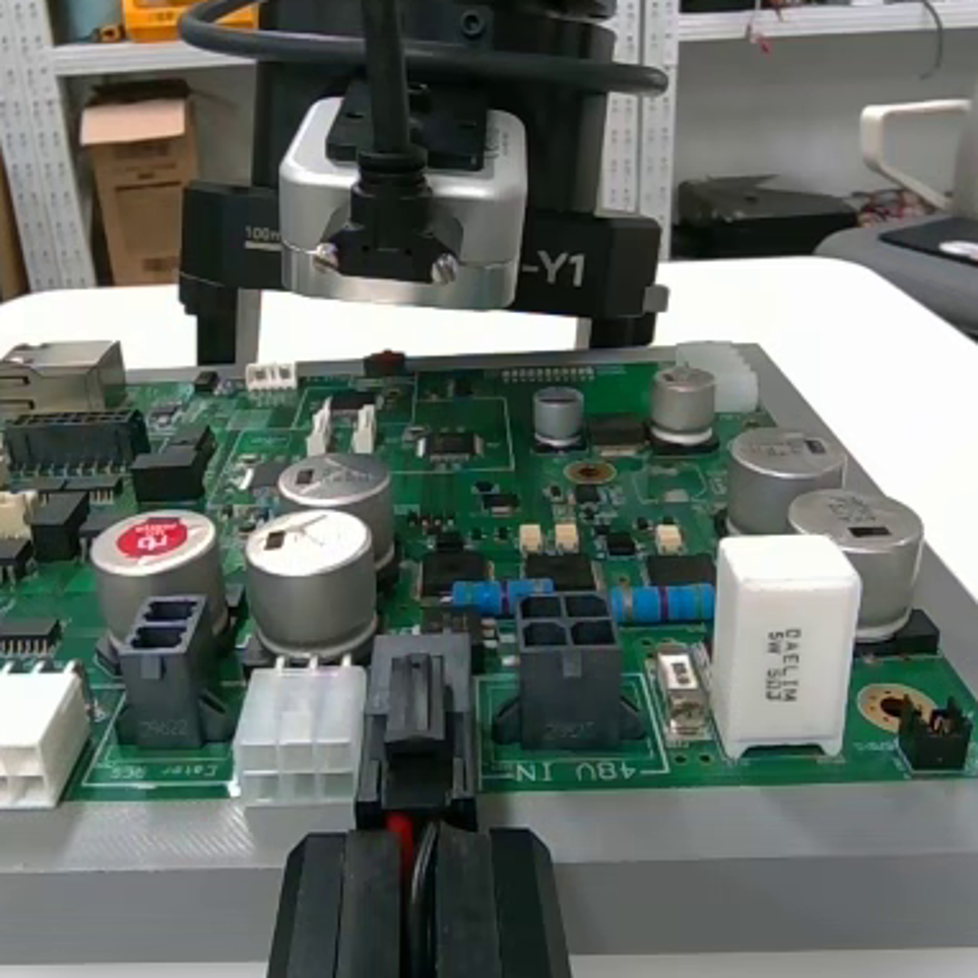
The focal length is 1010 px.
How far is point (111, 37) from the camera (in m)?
2.43
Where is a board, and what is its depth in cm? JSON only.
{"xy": [608, 541], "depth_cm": 17.4}
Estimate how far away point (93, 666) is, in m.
0.15
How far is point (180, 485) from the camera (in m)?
0.20
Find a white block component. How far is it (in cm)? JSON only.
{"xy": [784, 602], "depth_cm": 11.4}
